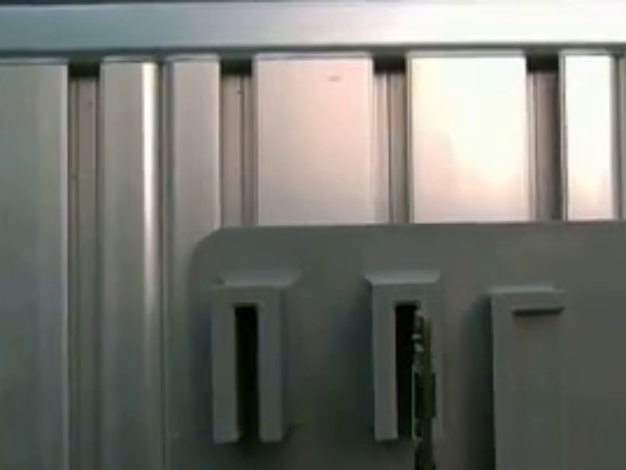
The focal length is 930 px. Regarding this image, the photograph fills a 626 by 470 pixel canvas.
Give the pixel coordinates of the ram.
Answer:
[422, 452]

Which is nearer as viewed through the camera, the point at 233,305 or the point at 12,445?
the point at 233,305

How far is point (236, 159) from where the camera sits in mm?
240

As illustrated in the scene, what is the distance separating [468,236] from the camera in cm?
22.8

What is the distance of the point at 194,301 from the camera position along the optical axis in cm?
23.4

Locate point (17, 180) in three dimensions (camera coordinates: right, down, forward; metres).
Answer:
(-0.076, -0.014, 0.241)

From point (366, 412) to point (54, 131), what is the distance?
107 millimetres

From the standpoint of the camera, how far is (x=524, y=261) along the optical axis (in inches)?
8.93

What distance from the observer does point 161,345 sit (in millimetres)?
236

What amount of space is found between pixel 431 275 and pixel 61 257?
0.310ft

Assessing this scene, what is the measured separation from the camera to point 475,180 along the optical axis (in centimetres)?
23.4

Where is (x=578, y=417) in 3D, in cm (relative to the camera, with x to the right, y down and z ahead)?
(6.6, 4.5, 22.4)

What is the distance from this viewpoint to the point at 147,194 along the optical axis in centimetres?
23.9

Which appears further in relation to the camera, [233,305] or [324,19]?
[324,19]

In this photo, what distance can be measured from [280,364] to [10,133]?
9.6cm

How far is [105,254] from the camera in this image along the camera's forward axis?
239 millimetres

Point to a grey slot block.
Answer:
(399,354)

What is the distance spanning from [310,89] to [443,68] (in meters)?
0.03
